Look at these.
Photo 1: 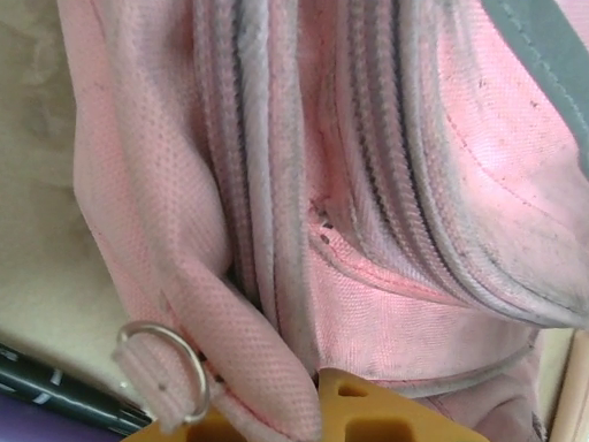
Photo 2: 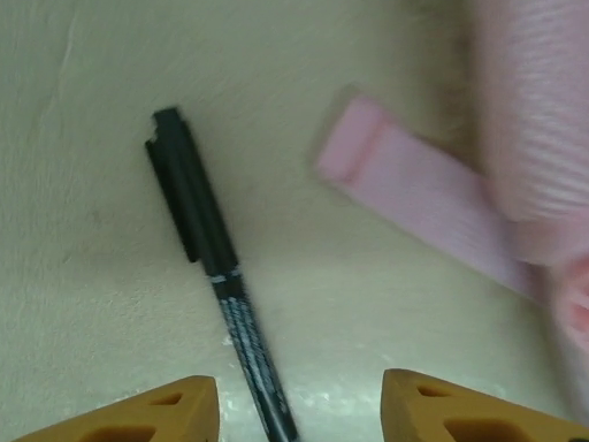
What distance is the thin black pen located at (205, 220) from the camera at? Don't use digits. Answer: twelve centimetres
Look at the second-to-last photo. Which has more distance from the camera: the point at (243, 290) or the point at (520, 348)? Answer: the point at (520, 348)
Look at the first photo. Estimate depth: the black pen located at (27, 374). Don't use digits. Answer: eleven centimetres
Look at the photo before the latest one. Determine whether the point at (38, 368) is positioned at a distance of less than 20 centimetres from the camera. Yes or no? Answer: yes
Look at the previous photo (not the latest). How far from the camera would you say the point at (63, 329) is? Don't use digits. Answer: twelve centimetres
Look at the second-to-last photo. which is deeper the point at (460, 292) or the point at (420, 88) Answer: the point at (460, 292)
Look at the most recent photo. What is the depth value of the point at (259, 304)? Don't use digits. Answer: fourteen centimetres
